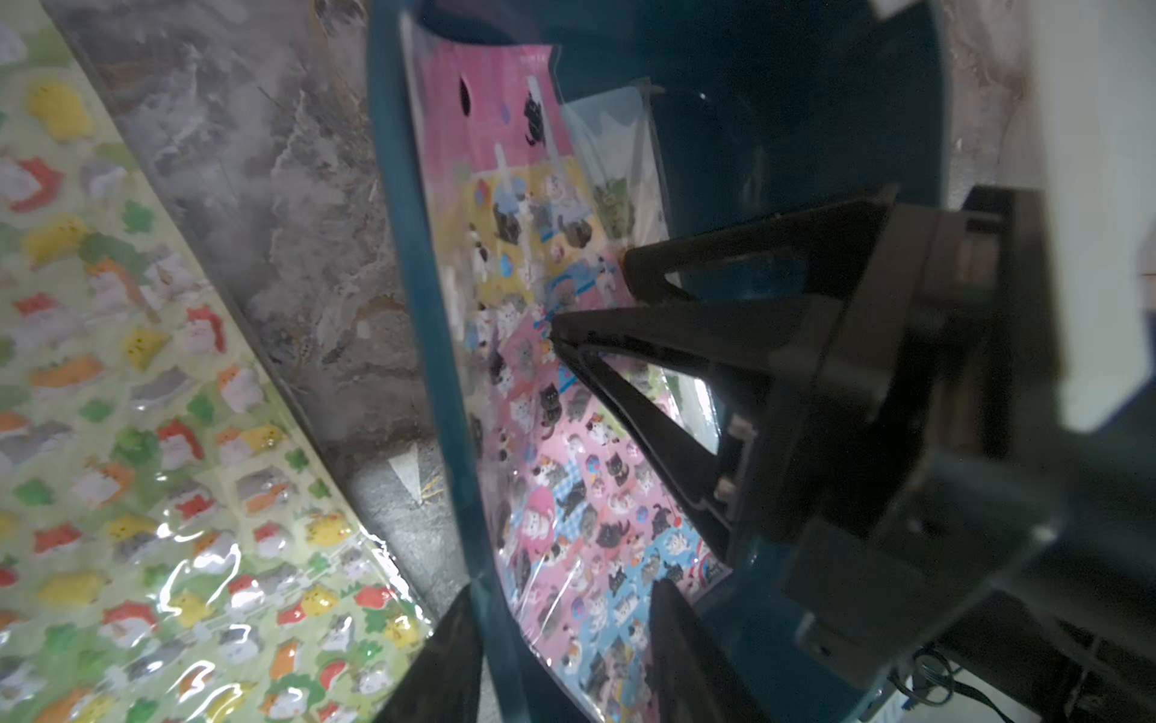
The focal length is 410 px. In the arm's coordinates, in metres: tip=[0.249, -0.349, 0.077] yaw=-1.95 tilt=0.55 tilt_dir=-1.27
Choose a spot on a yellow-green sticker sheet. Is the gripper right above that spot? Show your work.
Yellow-green sticker sheet: at (202, 593)
Where the gripper would land: (508, 511)
Offset right in the image ≈ -0.087 m
Offset up in the image ≈ -0.012 m
Image right, in the arm's axes = (cos(yaw), sin(yaw)) = (cos(-1.95), sin(-1.95)) = (-0.370, -0.929)
Image up, in the arm's axes = (-sin(yaw), cos(yaw)) = (0.929, -0.370)
Move = offset right · image right + offset up · image up = -0.087 · (-0.370, -0.929) + (-0.012) · (0.929, -0.370) = (0.021, 0.085) m
Target = tip + move = (0.249, -0.349) + (0.021, 0.085) = (0.270, -0.264) m
Length of the move = √(0.021² + 0.085²) = 0.088 m
Lined up (within 0.02 m)? 0.088 ≥ 0.02, so no
